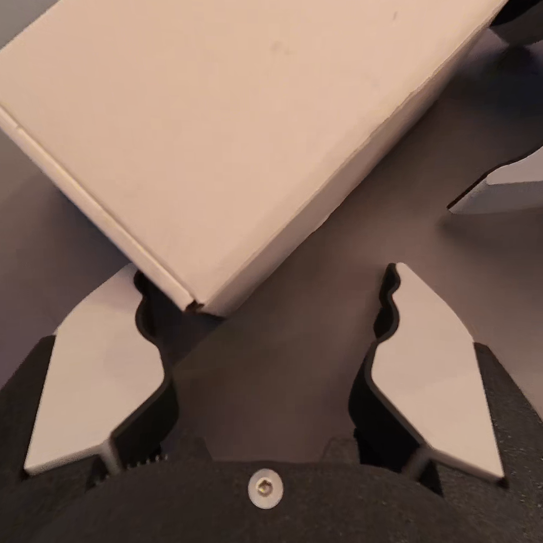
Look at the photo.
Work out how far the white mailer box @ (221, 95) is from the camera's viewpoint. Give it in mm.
93 mm

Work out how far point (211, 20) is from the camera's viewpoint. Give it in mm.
97 mm

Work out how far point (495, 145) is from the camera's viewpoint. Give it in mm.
152 mm

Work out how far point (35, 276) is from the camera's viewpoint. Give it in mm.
138 mm

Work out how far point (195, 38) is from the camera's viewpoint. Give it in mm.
95 mm

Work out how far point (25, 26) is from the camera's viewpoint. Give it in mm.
157 mm

